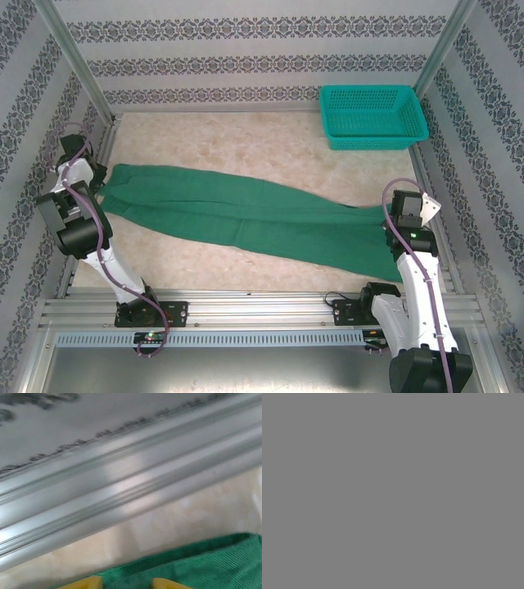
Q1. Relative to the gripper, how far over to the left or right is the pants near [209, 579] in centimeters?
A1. 5.2 centimetres right

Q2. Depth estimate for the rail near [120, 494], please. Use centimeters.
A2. roughly 15.7 centimetres

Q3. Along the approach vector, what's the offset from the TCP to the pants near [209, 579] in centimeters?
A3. roughly 3.1 centimetres

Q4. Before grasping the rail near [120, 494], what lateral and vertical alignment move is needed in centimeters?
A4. 0.6 centimetres left, then 1.5 centimetres up

